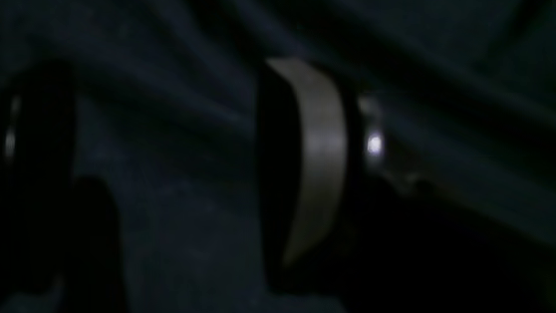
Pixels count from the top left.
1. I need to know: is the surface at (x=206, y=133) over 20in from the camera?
nope
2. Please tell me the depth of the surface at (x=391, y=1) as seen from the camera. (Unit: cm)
roughly 32.8cm
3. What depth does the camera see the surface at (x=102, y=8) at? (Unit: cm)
roughly 27.0cm
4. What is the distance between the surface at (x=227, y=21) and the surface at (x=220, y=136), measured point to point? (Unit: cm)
roughly 6.6cm
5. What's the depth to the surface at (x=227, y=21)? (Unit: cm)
roughly 28.9cm
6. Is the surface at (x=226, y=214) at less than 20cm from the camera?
nope
